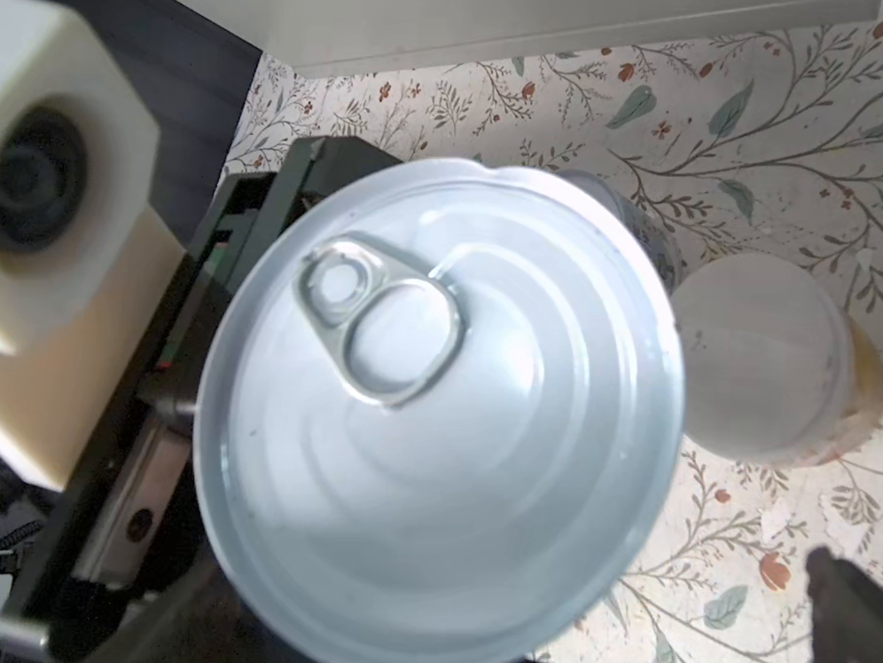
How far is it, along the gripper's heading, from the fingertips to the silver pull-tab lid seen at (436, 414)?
Close to 0.011 m.
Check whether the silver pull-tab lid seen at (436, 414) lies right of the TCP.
No.
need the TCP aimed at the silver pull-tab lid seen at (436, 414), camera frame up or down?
Go up.
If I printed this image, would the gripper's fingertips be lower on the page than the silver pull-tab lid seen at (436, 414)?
Yes.
